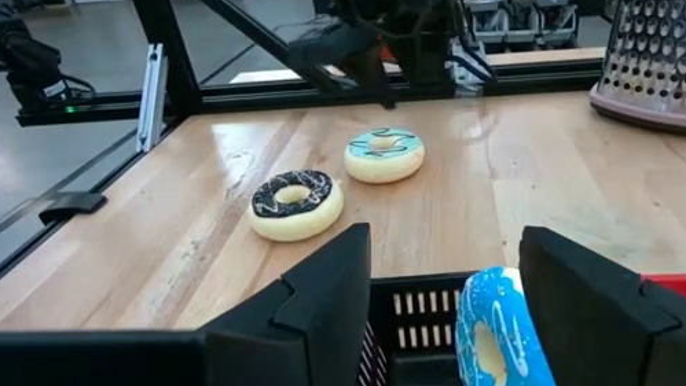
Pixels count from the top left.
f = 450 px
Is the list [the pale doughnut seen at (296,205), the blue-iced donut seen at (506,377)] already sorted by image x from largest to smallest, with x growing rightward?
no
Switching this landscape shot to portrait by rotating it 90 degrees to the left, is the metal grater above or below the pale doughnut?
above
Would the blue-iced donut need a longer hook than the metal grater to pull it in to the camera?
no
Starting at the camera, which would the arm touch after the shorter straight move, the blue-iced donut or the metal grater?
the blue-iced donut
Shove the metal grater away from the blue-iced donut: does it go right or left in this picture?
right
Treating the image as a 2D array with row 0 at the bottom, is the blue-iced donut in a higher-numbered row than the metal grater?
no
